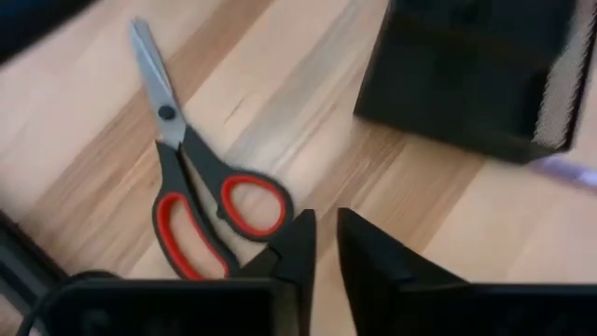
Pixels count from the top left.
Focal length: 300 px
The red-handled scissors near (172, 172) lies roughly 11.5 centimeters from the fingertips.
